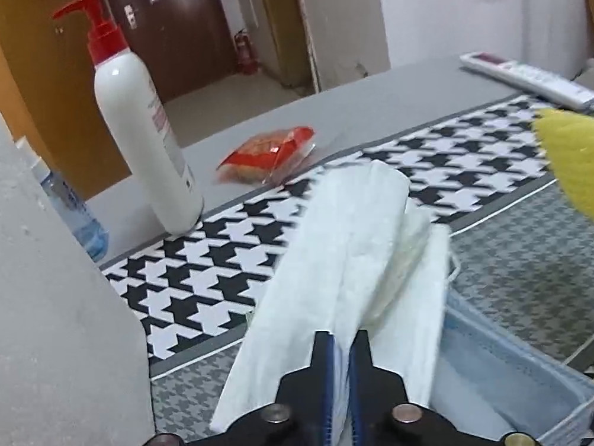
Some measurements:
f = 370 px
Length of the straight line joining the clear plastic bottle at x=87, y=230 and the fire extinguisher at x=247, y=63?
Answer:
3449 millimetres.
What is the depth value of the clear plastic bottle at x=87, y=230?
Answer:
266 millimetres.
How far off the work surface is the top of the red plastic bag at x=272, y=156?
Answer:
26 millimetres.
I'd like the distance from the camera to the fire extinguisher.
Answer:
3153 millimetres.
